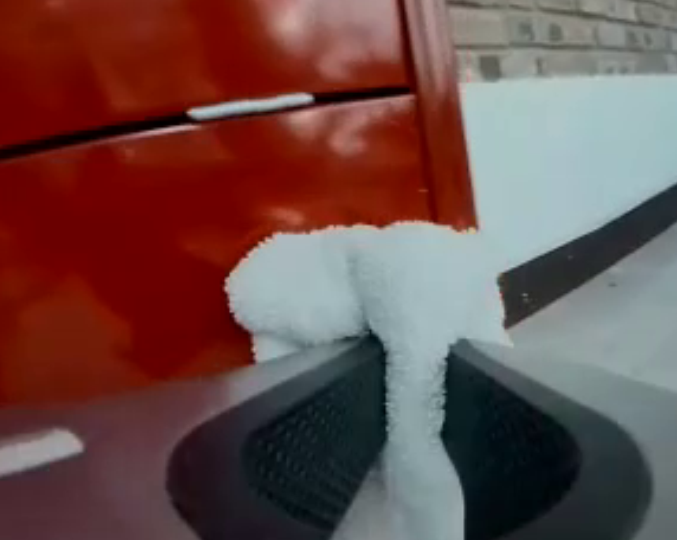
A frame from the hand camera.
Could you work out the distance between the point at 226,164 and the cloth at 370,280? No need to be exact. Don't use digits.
six centimetres
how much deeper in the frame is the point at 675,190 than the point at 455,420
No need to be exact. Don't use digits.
forty-four centimetres
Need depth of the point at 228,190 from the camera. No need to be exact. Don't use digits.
eleven centimetres
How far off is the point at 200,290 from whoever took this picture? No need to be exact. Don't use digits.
twelve centimetres
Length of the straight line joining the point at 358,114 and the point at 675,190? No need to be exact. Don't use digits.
eighty-two centimetres
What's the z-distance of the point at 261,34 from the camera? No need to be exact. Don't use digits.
ten centimetres
